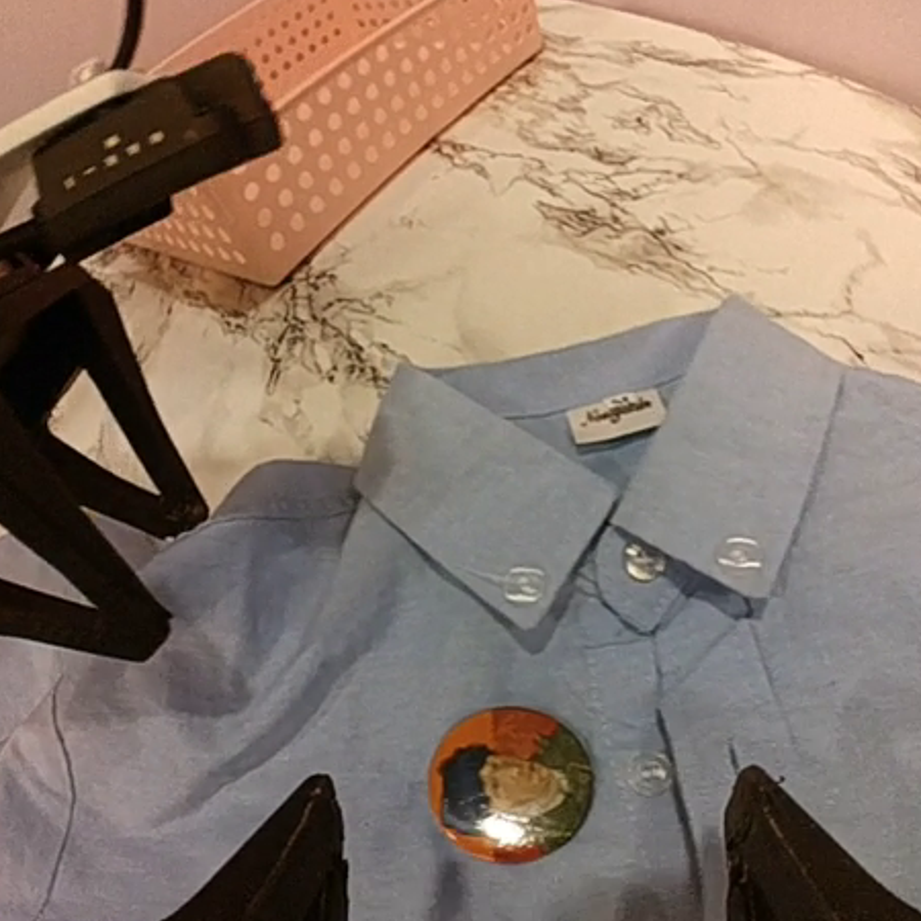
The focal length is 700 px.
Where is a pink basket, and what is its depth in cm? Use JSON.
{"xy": [369, 64], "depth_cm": 31.3}
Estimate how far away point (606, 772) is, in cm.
16.7
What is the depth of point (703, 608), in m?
0.182
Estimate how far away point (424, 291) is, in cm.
30.7
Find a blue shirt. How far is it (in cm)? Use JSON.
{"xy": [905, 615], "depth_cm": 16.0}
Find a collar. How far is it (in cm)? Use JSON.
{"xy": [506, 512], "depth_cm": 20.1}
